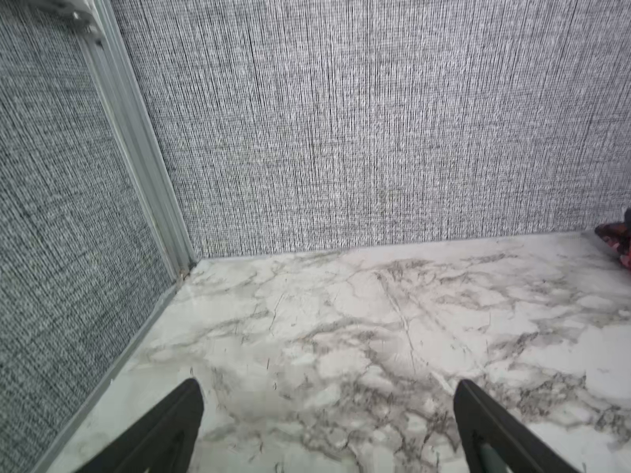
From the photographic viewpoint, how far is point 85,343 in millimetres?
361

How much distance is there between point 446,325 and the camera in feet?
1.08

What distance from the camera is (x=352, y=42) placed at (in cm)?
42.3

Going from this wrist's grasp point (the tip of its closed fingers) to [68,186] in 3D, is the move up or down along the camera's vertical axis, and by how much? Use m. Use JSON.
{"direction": "up", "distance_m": 0.114}

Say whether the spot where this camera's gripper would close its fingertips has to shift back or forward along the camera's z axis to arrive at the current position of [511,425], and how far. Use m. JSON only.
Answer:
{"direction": "back", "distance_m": 0.027}

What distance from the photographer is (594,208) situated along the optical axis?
1.672 feet

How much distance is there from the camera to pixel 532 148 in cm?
47.8

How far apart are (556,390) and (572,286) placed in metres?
0.19

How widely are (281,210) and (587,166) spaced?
59.1 cm

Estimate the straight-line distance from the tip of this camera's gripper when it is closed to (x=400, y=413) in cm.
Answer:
20.0

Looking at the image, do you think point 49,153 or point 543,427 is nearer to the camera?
point 543,427

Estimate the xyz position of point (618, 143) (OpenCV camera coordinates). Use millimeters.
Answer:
(558, -161, 466)

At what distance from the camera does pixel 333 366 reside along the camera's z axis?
294 millimetres

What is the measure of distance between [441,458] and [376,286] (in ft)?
0.72

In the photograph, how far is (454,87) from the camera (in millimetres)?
444

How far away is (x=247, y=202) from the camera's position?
1.750ft

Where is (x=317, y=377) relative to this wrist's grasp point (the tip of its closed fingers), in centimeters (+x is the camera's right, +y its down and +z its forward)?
(0.0, 9.2, 19.3)

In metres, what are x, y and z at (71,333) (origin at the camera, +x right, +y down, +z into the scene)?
(-0.308, 0.115, 0.345)

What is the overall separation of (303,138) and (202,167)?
19.9cm

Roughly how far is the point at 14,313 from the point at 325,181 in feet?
1.45

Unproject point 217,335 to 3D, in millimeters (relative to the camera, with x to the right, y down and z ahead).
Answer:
(-129, 124, 354)

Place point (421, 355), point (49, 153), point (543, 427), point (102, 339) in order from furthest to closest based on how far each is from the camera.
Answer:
1. point (102, 339)
2. point (49, 153)
3. point (421, 355)
4. point (543, 427)

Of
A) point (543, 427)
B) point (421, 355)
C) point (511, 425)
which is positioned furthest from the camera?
point (421, 355)

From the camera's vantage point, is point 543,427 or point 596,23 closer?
point 543,427

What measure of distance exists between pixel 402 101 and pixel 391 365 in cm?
39.8

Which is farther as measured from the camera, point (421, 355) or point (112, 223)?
point (112, 223)

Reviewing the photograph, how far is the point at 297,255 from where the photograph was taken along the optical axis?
508mm
